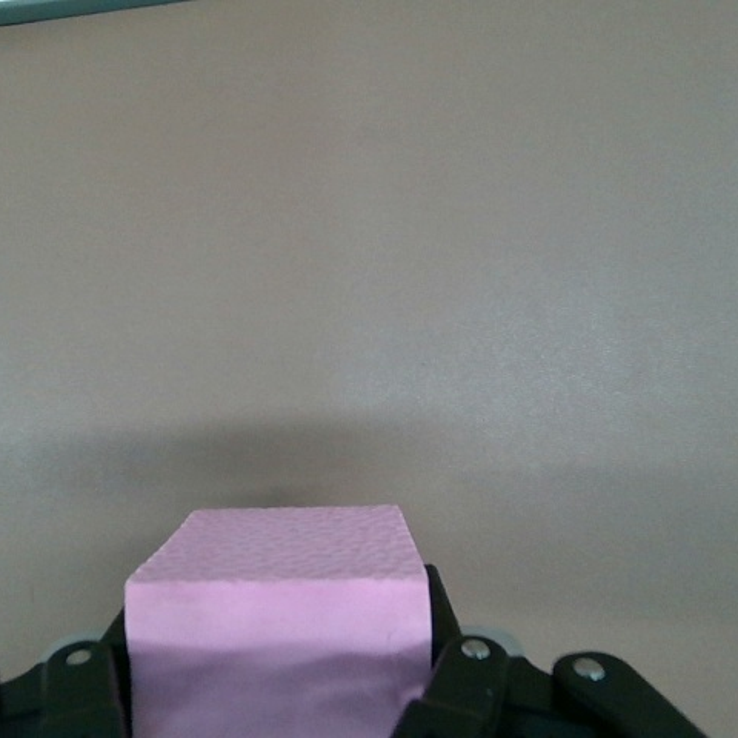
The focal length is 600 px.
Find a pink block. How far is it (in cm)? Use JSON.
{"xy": [279, 621], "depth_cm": 11.6}
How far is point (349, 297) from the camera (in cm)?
30.3
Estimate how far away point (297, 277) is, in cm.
30.7
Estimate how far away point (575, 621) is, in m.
0.280
